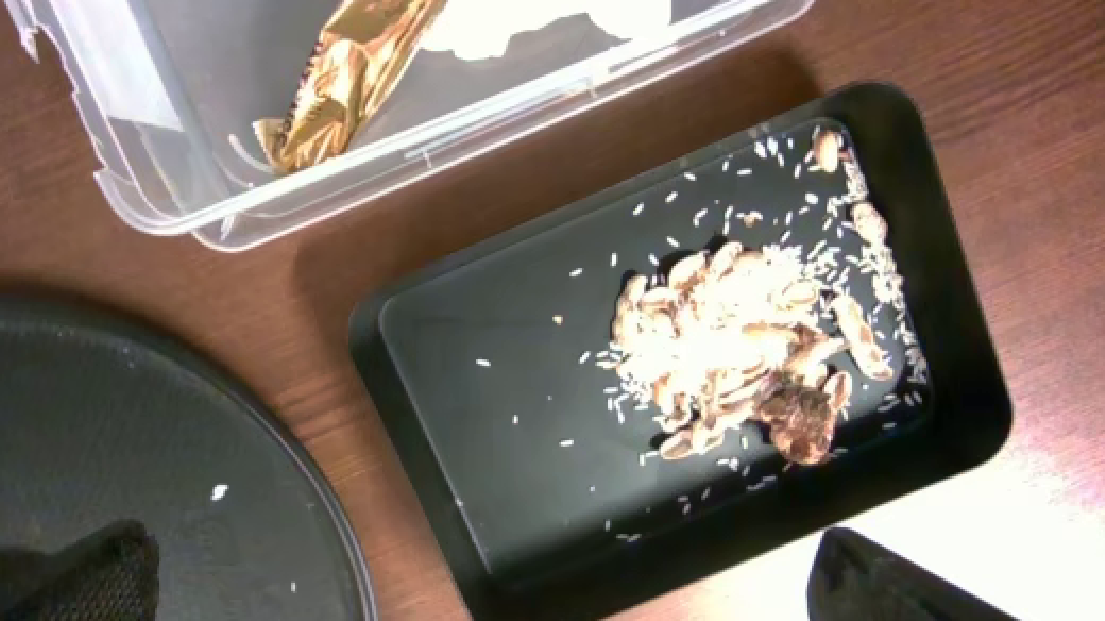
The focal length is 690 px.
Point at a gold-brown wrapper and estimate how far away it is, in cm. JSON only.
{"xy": [379, 24], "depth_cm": 28.3}
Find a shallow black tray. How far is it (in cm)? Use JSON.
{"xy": [538, 500], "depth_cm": 35.5}
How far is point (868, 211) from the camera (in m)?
0.337
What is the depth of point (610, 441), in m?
0.351
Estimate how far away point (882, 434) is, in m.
0.351
